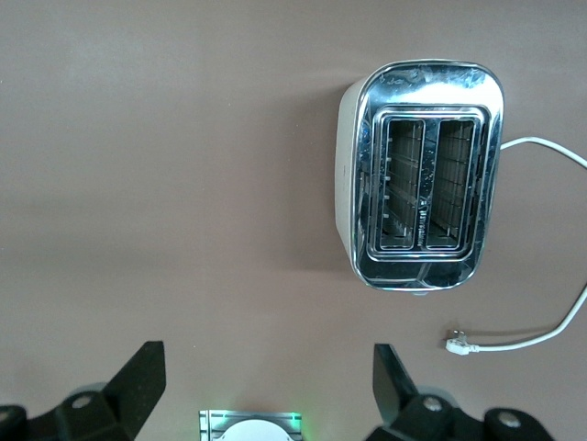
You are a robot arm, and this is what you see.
What is the distance between the camera and the toaster at <421, 211>? Answer: 15.0 inches
Is it more than 30 inches from the camera to the surface at <248, 99>? Yes or no? Answer: no
Does the gap between the lens and the surface at <530, 322> exceed 18 inches? Yes or no? Answer: yes
Depth of the surface at <33, 257> from the viewer? Answer: 22.9 inches
Who is nearer to the camera, the surface at <478, 346> or the surface at <572, 136>? Answer: the surface at <572, 136>
I need to know: is the surface at <570, 246> over 50 inches from the camera? Yes or no? Answer: no
For this image, determine the depth of the surface at <494, 382>. Answer: 26.2 inches
